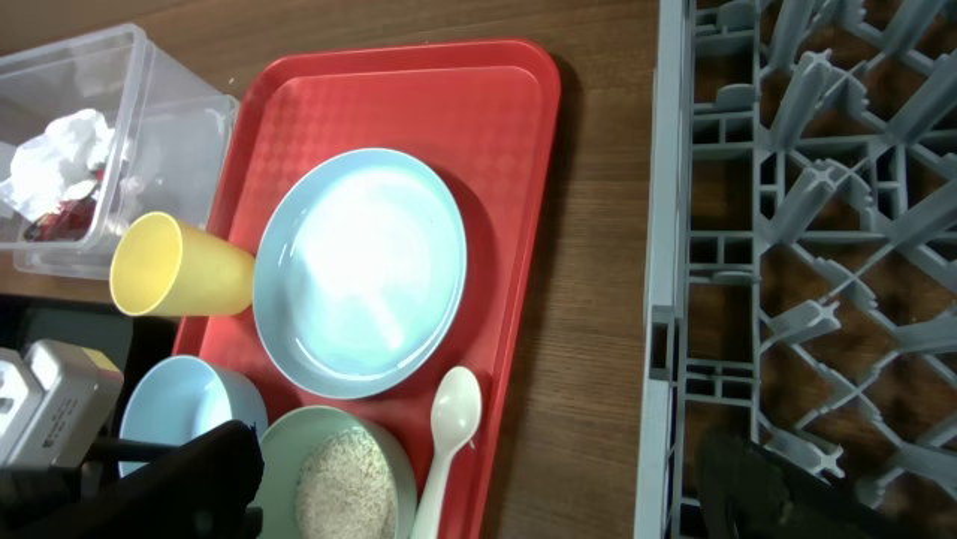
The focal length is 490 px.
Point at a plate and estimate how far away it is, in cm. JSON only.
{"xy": [361, 259], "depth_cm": 37.1}
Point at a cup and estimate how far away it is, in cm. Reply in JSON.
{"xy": [181, 271], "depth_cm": 33.3}
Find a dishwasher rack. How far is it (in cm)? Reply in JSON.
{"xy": [869, 180], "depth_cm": 24.5}
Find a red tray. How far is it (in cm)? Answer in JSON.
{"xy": [453, 102], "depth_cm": 37.1}
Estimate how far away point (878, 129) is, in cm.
24.9
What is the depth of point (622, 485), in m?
0.27
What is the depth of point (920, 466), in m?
0.20
